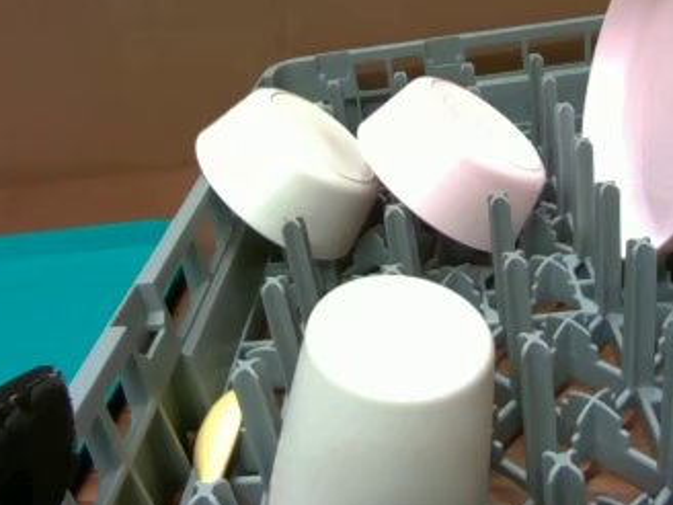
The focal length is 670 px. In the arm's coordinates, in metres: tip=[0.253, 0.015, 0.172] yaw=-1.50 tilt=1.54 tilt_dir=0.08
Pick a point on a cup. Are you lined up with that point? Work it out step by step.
Cup: at (382, 452)
Going straight down, the gripper lands: below the image
Gap right in the image ≈ -0.013 m
Gap up in the image ≈ 0.058 m
Image right, in the arm's axes = (cos(yaw), sin(yaw)) = (cos(-1.50), sin(-1.50)) = (0.071, -0.997)
Image up, in the arm's axes = (-sin(yaw), cos(yaw)) = (0.997, 0.071)
Move = gap right · image right + gap up · image up = -0.013 · (0.071, -0.997) + 0.058 · (0.997, 0.071) = (0.057, 0.017) m
New position = tip + move = (0.253, 0.015) + (0.057, 0.017) = (0.310, 0.032) m
Distance to move = √(0.057² + 0.017²) = 0.059 m
Lined up (within 0.02 m)? 0.059 ≥ 0.02, so no
